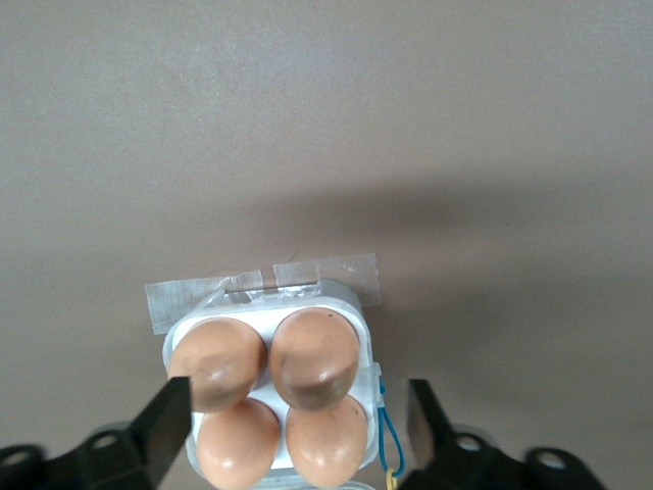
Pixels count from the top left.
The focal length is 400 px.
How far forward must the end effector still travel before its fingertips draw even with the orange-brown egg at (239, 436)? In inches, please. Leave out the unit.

0.8

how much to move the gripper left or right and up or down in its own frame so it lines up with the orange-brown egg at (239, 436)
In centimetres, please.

left: 3.2; down: 3.3

